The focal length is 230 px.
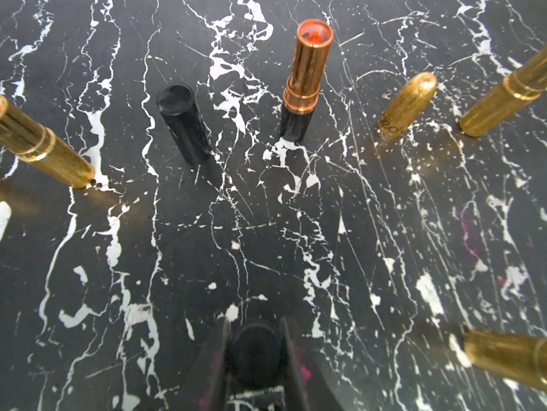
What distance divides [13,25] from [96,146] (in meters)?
0.15

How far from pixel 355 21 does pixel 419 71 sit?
0.227 ft

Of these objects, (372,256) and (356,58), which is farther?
(356,58)

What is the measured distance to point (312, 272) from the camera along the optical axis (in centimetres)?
13.3

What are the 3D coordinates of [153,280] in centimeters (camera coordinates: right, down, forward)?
(-6.7, 3.9, 12.4)

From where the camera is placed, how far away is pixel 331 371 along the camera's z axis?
0.12m

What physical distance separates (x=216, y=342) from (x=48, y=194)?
5.76 inches

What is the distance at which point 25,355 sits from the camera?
10.9 centimetres

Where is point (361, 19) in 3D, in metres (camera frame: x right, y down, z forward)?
(0.077, -0.154, 0.204)

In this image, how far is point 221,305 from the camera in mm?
123

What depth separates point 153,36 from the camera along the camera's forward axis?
18.3cm

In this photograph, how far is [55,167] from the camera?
11.7cm

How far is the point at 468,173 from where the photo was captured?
0.16m

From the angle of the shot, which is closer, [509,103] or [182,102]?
[182,102]

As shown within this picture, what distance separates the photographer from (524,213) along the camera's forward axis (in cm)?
15.4

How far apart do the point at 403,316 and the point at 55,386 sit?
0.586 ft

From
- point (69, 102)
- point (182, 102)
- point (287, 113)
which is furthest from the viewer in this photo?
point (69, 102)
